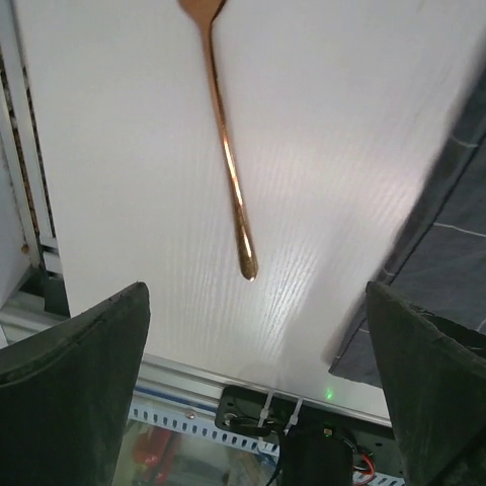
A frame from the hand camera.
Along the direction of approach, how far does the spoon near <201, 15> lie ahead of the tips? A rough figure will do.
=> 4 inches
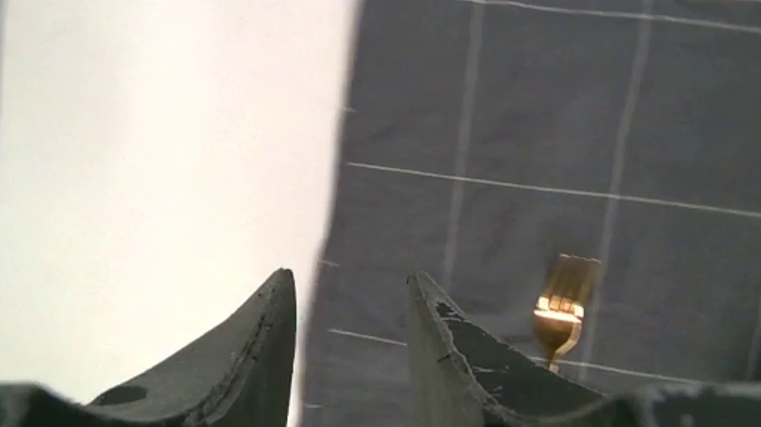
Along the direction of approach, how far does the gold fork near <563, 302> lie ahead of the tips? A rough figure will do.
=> 3 inches
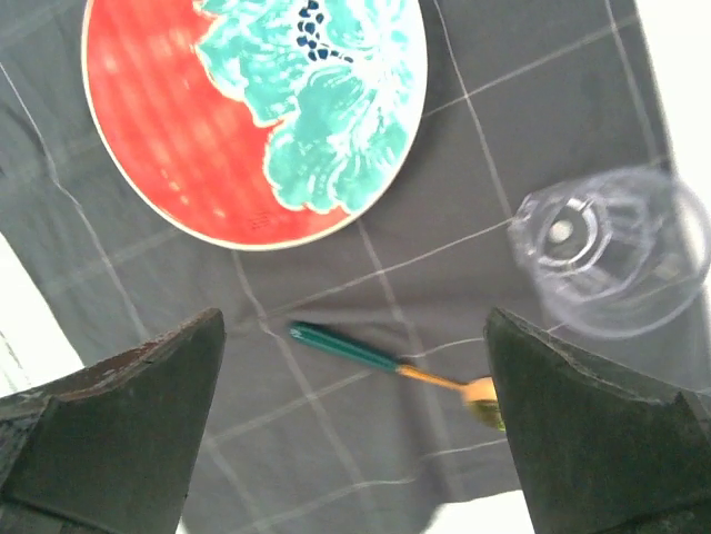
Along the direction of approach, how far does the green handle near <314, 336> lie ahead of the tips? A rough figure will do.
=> 3 inches
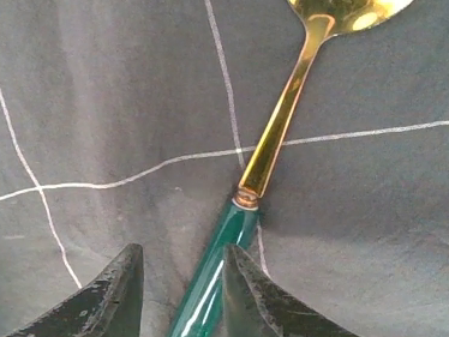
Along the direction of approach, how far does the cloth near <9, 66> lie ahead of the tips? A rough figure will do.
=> 2 inches
